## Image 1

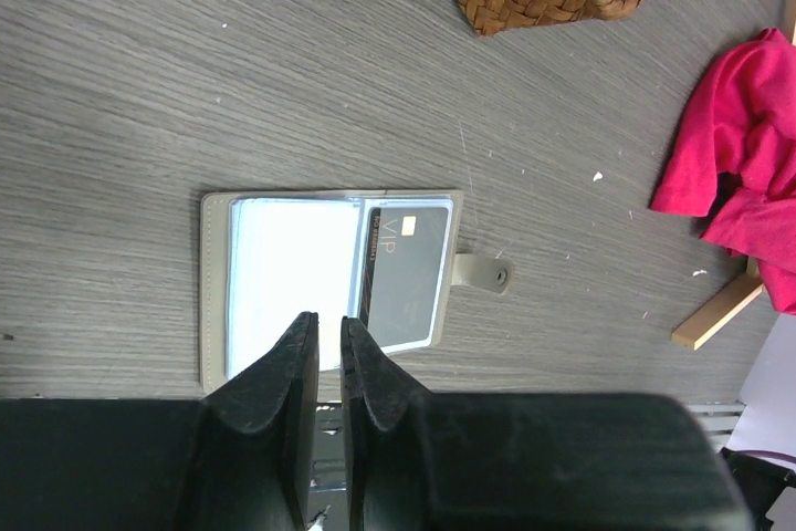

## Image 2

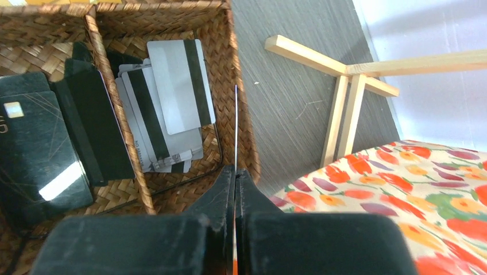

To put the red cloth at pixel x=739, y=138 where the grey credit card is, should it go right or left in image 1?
left
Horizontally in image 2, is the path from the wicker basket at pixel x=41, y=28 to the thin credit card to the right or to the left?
right
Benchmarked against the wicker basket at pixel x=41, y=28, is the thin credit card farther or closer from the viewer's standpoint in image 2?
farther
